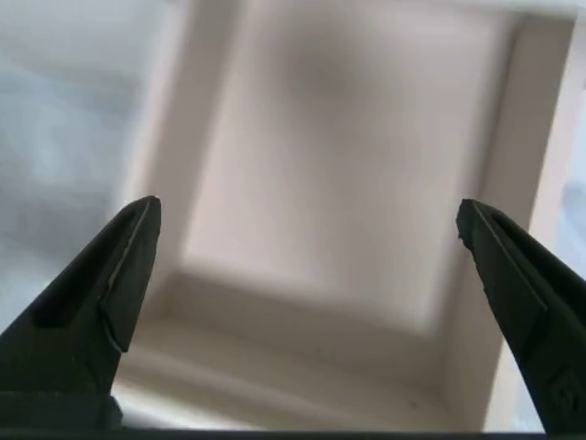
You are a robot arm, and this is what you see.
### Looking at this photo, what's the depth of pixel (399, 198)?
about 44.5 cm

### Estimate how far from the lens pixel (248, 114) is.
about 46.7 cm

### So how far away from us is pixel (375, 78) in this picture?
about 45.1 cm

